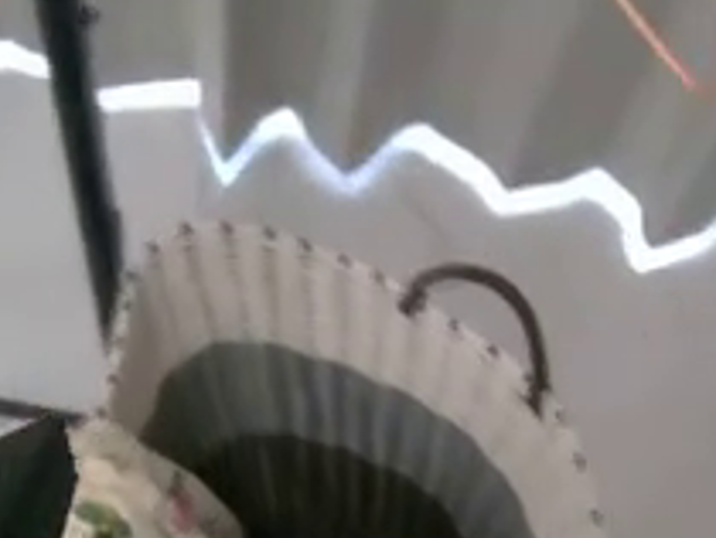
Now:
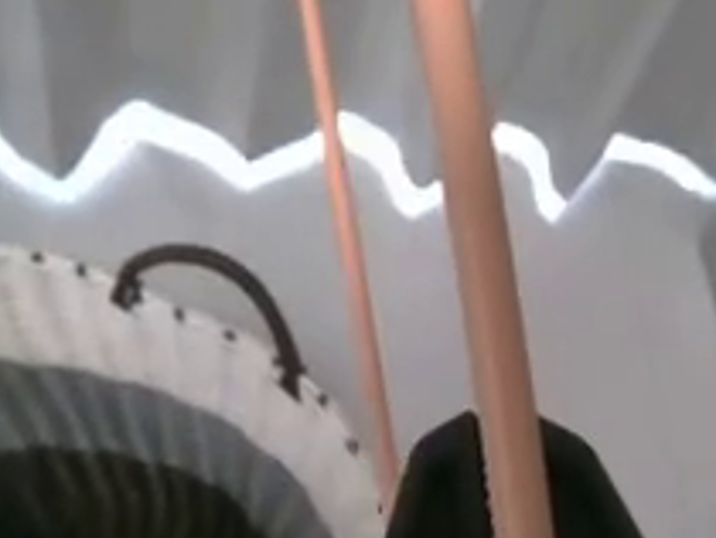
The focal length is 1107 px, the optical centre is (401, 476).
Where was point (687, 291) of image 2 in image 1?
out of view
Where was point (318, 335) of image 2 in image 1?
hidden
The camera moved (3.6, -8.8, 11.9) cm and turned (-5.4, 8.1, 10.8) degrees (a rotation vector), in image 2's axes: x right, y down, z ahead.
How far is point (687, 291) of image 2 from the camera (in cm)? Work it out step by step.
Match in image 1: out of view, so can't triangulate
Estimated depth ≈ 147.4 cm
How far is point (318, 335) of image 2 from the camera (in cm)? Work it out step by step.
Match in image 1: hidden, so can't triangulate
Estimated depth ≈ 133.1 cm
